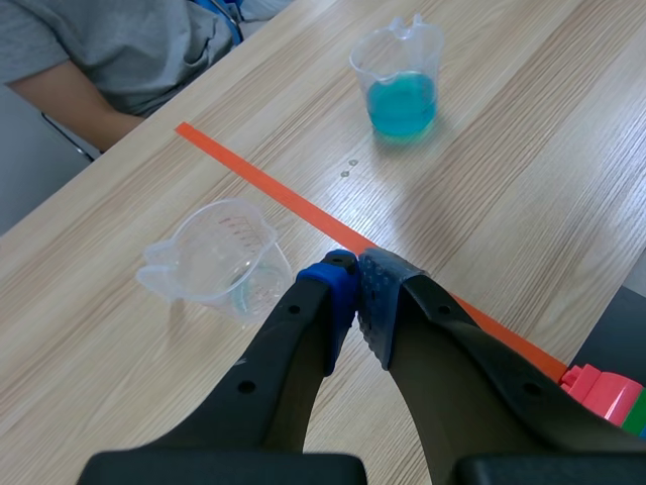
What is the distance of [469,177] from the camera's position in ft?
1.33

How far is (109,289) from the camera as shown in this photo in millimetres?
434

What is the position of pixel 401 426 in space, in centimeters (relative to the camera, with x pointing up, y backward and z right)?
(-13.6, -30.5, 5.8)

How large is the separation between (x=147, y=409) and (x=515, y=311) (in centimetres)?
33.4

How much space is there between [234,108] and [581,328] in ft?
1.58

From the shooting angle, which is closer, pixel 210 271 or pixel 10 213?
pixel 210 271

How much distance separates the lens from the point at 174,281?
31.8 cm

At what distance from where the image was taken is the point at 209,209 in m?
0.34

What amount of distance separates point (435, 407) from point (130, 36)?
865 millimetres

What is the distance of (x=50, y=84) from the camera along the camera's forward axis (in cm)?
63.3

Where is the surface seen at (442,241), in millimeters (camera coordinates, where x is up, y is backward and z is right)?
(8, -376, 111)

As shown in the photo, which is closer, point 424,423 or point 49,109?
point 424,423

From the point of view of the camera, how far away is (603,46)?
17.90 inches

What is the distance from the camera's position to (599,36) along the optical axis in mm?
464

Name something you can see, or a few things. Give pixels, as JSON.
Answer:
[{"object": "clear beaker", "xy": [217, 258]}]

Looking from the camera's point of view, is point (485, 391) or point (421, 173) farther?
point (421, 173)

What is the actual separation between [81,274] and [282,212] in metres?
0.25

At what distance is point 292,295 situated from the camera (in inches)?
3.86
